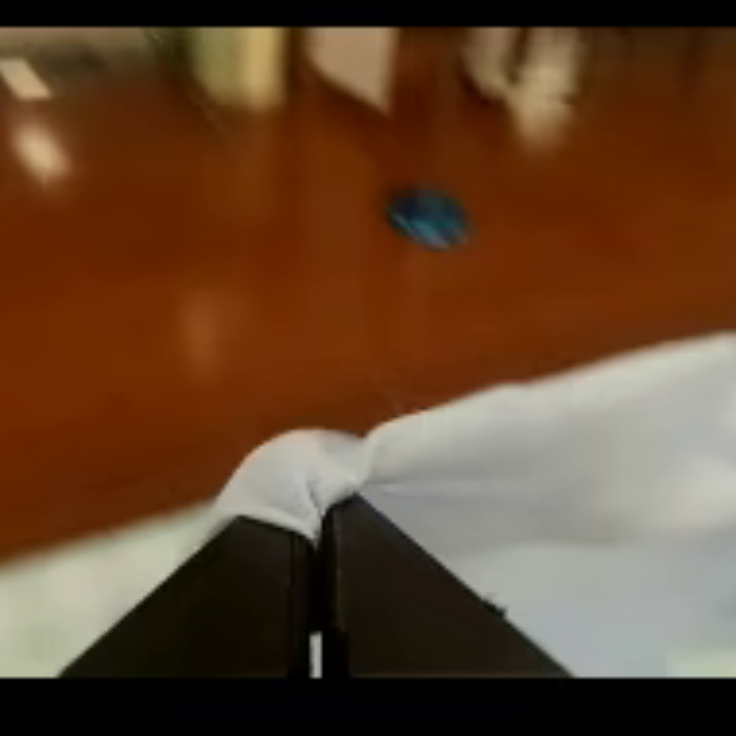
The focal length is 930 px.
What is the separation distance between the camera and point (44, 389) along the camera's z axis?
71.0 cm

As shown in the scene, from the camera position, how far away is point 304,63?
1166 mm

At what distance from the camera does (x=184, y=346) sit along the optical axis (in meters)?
0.767

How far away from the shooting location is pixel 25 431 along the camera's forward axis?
0.678 meters

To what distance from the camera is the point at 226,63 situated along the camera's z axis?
1.110 metres

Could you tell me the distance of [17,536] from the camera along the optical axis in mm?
622

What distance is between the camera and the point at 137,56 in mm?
1107

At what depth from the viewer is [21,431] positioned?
0.677 meters
